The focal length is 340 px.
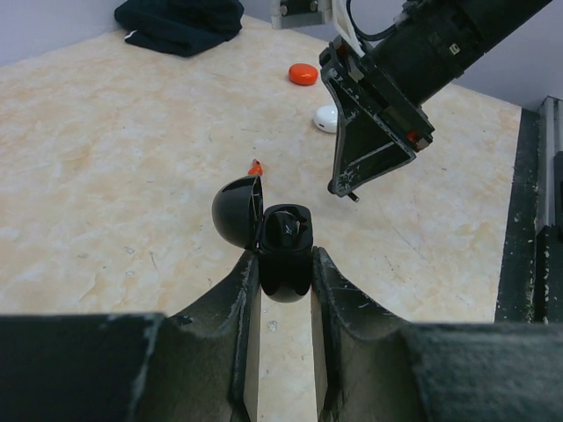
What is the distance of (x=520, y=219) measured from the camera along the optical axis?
0.406 meters

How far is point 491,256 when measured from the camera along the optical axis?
1.166ft

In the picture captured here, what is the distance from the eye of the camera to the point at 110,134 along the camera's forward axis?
1.369 feet

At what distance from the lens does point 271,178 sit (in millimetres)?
398

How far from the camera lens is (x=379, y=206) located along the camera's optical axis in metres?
0.387

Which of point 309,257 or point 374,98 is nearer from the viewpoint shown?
point 309,257

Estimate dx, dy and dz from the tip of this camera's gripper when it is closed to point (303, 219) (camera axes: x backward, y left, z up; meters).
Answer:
(0.014, -0.006, 0.016)

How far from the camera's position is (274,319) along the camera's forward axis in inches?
11.03

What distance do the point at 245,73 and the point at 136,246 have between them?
375 millimetres

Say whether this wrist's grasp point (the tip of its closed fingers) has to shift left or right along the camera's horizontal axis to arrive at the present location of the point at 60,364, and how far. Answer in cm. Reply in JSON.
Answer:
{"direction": "left", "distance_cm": 2.2}

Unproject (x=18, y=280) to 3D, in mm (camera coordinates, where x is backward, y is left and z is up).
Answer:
(-276, 217, -56)

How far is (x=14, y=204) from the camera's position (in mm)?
329

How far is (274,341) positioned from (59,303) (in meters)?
0.172

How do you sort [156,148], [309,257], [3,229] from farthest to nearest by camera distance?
[156,148]
[3,229]
[309,257]

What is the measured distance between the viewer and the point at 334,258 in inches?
13.01

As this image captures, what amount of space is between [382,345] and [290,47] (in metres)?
0.708

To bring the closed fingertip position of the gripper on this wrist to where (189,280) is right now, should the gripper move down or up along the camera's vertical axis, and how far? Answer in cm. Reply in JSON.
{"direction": "down", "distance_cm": 4.0}

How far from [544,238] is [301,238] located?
0.381 meters

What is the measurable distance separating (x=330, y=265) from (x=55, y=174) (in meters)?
0.358

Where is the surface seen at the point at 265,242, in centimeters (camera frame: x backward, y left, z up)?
(-12.4, 0.7, -1.1)

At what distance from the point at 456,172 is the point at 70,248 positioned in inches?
17.58

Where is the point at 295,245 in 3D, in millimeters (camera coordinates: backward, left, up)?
(-123, -3, -12)

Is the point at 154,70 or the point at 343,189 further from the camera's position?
the point at 154,70

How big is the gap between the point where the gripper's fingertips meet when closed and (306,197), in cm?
23.7

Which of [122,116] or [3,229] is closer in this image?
[3,229]

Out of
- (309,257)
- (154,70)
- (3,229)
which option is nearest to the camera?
(309,257)

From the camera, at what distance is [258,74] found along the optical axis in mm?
573
